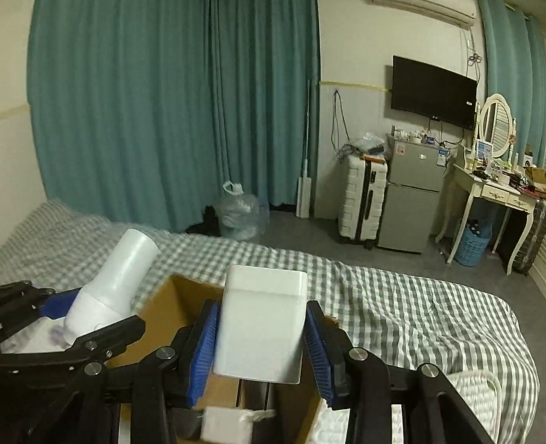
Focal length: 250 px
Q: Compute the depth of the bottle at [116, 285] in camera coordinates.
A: Approximately 14.1 cm
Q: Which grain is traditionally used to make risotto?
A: Rice
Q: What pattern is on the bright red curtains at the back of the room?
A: The curtains are not bright red; they are a plain teal color.
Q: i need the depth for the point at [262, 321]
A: Approximately 10.1 cm
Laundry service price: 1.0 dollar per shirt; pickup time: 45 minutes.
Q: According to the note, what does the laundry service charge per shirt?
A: The laundry service charges 1.0 dollar per shirt.
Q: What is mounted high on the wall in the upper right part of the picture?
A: A flat-screen TV
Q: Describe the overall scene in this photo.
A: A gripper is holding a white object above an open cardboard box on a checked bedspread. Behind it is a room with long curtains, a wall-mounted screen and several pieces of furniture along the far wall. A dressing table with a mirror stands at the right.
